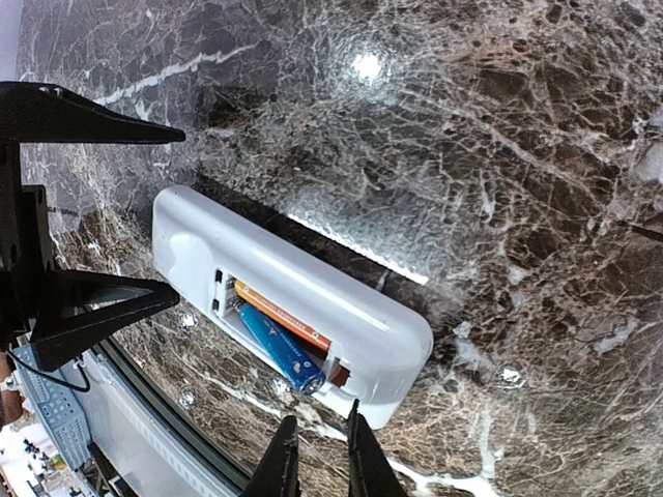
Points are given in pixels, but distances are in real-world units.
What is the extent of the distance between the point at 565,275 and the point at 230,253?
0.355ft

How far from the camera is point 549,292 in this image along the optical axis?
3.37 inches

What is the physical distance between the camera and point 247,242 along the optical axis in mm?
122

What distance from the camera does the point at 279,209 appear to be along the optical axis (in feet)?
0.429

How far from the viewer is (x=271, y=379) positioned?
16.1cm

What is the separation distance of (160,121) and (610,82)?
0.184 m

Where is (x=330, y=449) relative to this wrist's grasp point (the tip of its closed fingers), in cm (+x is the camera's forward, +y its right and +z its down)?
(5.9, 0.4, 4.4)

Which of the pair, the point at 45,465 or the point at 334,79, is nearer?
the point at 334,79

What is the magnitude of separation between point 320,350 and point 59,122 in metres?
0.121

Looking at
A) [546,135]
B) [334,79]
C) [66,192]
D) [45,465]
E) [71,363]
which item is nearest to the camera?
[546,135]

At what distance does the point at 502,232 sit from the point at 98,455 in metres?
0.864

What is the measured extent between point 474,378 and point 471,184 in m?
0.063

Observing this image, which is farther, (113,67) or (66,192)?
(66,192)

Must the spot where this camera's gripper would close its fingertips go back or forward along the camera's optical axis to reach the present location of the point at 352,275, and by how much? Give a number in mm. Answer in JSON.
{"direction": "forward", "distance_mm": 27}

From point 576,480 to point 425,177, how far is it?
12.6 centimetres

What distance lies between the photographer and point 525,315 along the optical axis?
0.091 meters

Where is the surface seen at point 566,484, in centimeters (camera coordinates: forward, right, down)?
(9.1, 9.2, 8.9)

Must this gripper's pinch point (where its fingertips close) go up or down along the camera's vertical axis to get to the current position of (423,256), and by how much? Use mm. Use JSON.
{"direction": "up", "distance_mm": 50}

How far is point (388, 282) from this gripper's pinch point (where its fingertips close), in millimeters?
51

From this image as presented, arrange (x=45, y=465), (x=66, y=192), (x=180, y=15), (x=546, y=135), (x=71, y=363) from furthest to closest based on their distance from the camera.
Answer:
(x=45, y=465) > (x=71, y=363) > (x=66, y=192) > (x=180, y=15) > (x=546, y=135)

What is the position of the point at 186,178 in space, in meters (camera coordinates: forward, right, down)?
(0.157, -0.064, -0.033)

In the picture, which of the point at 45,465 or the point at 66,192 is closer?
the point at 66,192

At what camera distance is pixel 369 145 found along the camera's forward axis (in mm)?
105

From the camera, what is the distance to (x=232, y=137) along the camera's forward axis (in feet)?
0.441

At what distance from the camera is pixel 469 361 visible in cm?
10.5

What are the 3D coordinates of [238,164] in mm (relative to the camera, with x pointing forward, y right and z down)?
(136, -33, -34)

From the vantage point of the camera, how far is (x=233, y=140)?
0.441 ft
